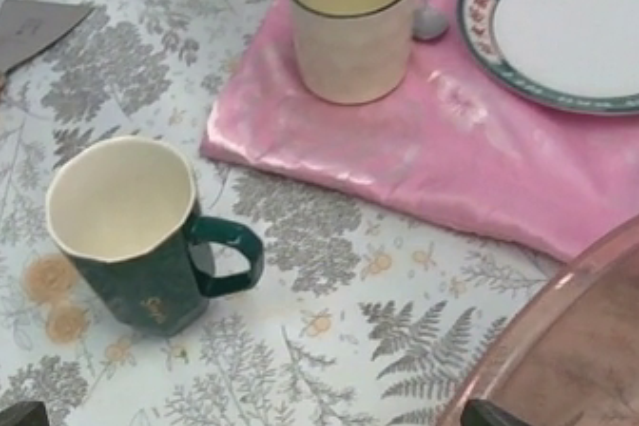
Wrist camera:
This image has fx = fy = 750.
Which vertical rule-of-thirds line is the dark mug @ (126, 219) nearer to: left or right?
Answer:
left
Were the dark mug exchanged with an item placed at the very middle of the picture, in which direction, left or right, would the dark mug be carried?
Answer:
right
